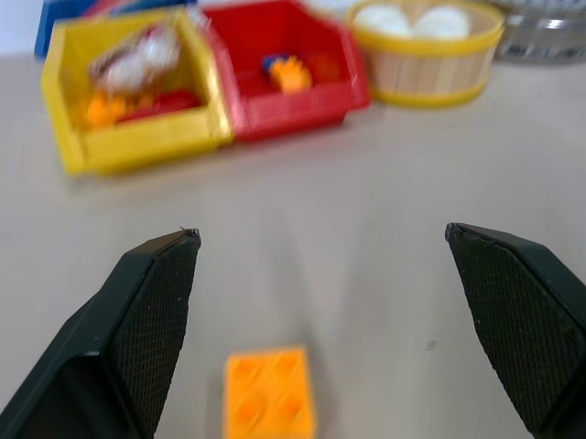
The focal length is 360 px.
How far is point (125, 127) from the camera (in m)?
0.260
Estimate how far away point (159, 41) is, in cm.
29.8
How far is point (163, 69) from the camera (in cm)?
30.0
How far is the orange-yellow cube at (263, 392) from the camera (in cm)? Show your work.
Real span ≈ 3.3 cm
Opposite edges: (223, 392), (313, 392)
Apparent span = 313 − 223 = 90 px
Distance from the camera = focal length × real span / apparent span = 360 × 3.3 / 90 = 13.2 cm
